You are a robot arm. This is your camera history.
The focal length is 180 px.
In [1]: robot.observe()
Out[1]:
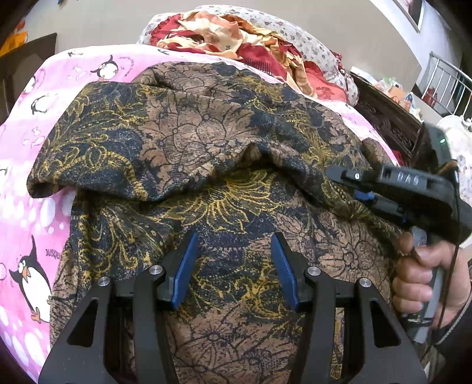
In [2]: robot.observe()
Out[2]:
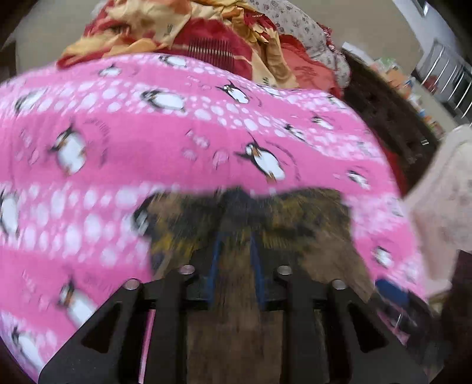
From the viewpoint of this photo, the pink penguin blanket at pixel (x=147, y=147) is one hundred forty-six millimetres away.
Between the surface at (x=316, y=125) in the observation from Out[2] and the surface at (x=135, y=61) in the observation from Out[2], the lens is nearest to the surface at (x=135, y=61) in the observation from Out[2].
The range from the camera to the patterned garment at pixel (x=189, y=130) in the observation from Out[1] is one hundred fifty-three millimetres.
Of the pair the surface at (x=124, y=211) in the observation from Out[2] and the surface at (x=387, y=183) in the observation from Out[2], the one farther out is the surface at (x=387, y=183) in the observation from Out[2].
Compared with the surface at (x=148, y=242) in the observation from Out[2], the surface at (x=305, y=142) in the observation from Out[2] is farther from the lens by one hundred twenty-five millimetres.
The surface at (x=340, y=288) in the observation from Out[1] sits sixty-six millimetres from the camera.
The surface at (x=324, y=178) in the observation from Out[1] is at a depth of one hundred sixty millimetres.
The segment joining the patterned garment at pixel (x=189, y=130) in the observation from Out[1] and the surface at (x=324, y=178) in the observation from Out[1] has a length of one hundred thirty-four millimetres.
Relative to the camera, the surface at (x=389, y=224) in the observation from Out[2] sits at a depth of two hundred thirty-six millimetres.
